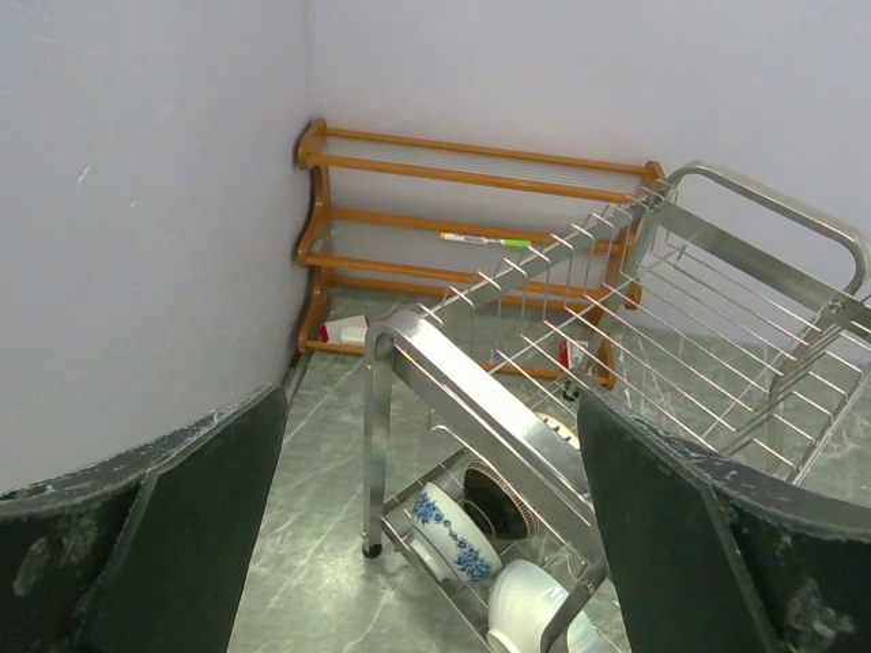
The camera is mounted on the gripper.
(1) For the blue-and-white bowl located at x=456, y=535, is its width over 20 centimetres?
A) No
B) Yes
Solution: A
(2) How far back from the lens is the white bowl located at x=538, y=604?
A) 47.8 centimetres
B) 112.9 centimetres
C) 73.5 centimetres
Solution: A
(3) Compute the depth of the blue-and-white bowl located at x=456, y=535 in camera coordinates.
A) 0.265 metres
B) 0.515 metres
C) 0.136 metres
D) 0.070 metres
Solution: B
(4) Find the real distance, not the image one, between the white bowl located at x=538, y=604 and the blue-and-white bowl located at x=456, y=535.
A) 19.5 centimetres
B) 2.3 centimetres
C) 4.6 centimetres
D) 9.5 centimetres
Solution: D
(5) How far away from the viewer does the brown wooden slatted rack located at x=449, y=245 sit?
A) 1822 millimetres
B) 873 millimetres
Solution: B
